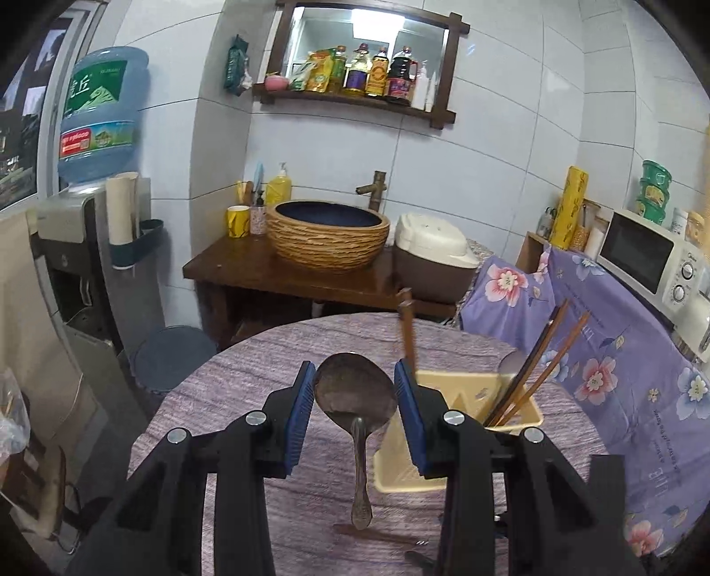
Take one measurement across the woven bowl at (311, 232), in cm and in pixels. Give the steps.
Real span ≈ 33.3 cm
Opposite edges: (267, 228), (384, 242)
Apparent span = sqrt((384 - 267)^2 + (242 - 228)^2) = 118 px
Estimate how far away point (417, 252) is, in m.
0.64
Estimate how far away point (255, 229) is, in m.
0.94
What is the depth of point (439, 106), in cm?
81.0
